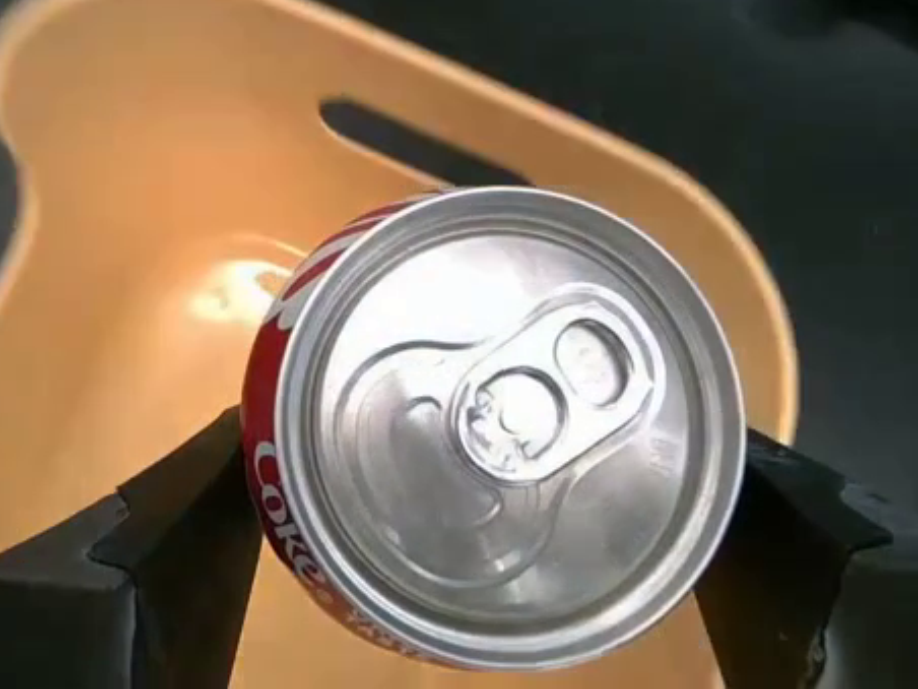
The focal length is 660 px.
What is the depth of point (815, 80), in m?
0.30
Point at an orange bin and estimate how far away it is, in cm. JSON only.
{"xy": [163, 68], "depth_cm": 15.8}
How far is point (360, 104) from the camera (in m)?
0.17
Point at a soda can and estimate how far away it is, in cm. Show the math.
Location: (492, 405)
Edge pixels: (244, 428), (744, 428)
Size in the image = 744 - 244 = 500 px
True size ≈ 5.9 cm
Depth = focal length * true size / size in the image = 660 * 5.9 / 500 = 7.8 cm
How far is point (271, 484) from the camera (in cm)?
7.6
